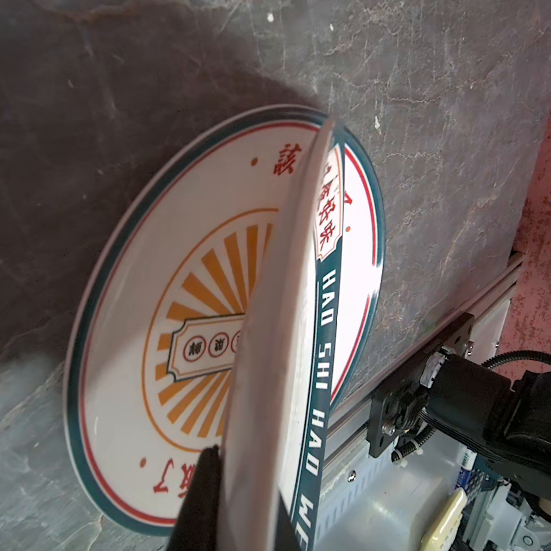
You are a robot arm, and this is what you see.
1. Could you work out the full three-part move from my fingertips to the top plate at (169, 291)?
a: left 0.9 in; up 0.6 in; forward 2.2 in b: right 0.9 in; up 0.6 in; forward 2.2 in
a
